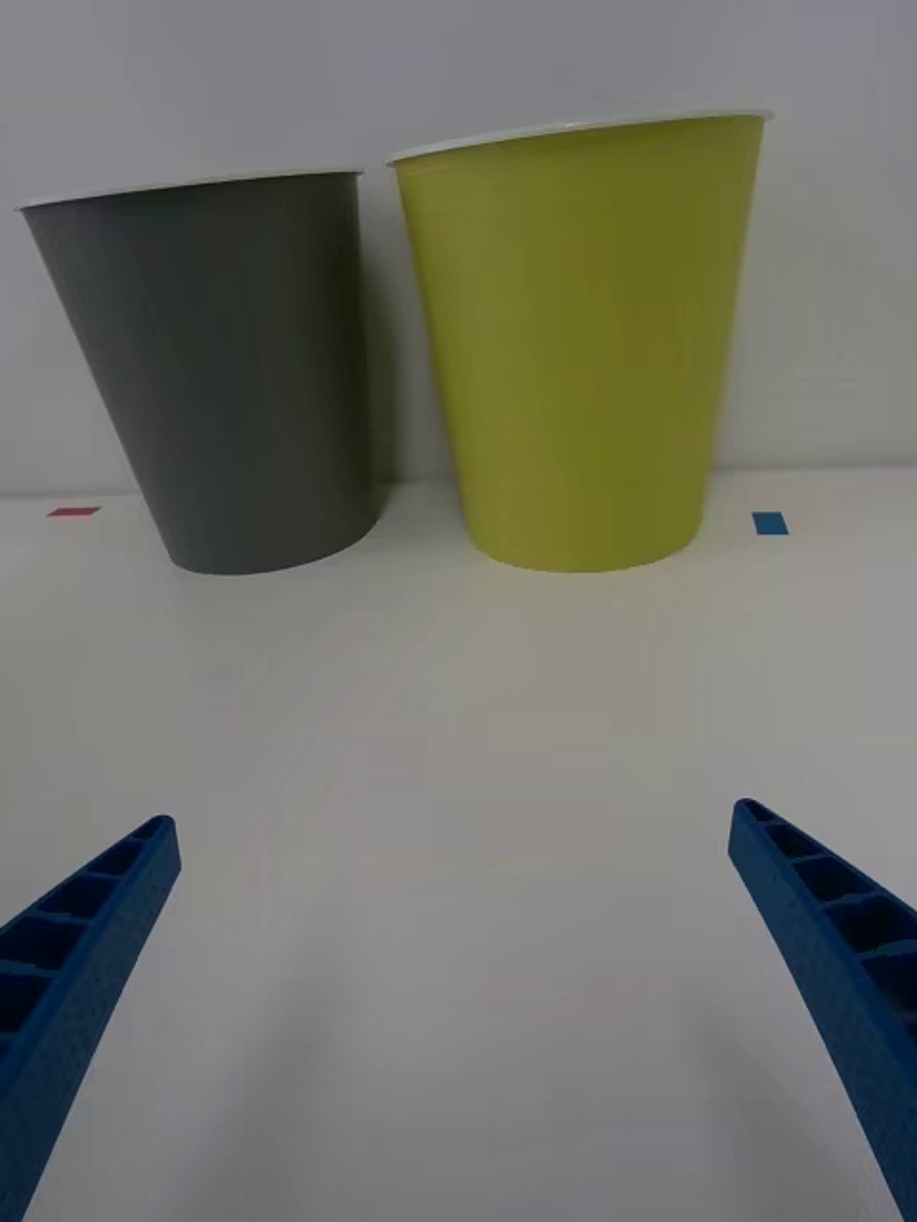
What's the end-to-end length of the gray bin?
Around 228 millimetres
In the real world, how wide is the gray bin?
Around 162 millimetres
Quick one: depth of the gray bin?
Around 419 millimetres
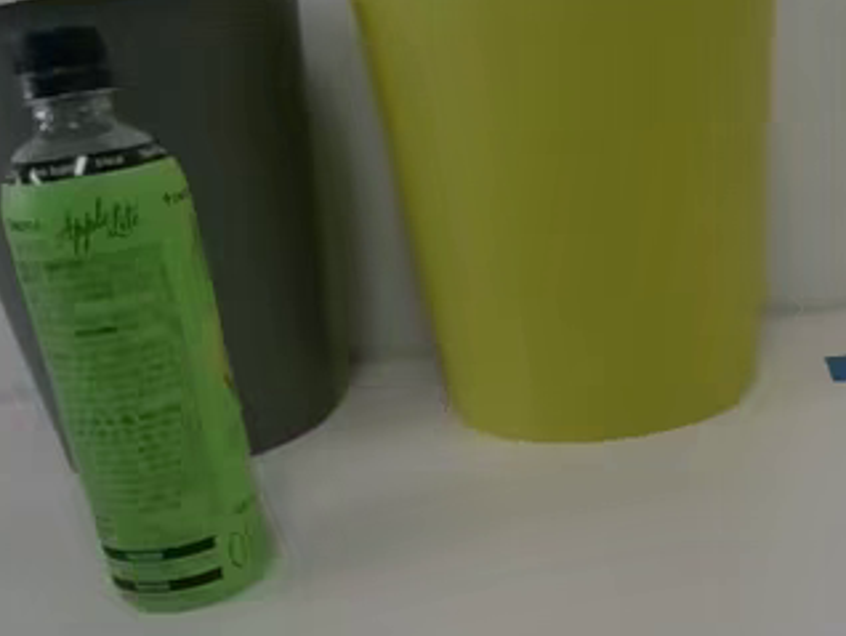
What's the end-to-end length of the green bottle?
Around 204 millimetres
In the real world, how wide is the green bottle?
Around 62 millimetres
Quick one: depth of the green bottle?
Around 340 millimetres
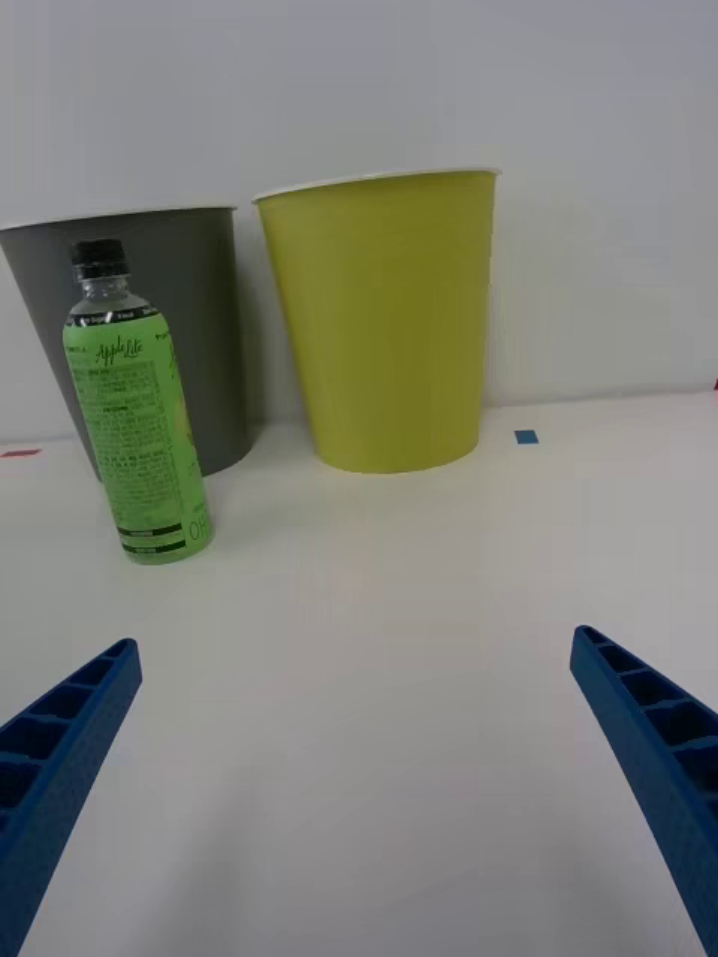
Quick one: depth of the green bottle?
Around 345 millimetres
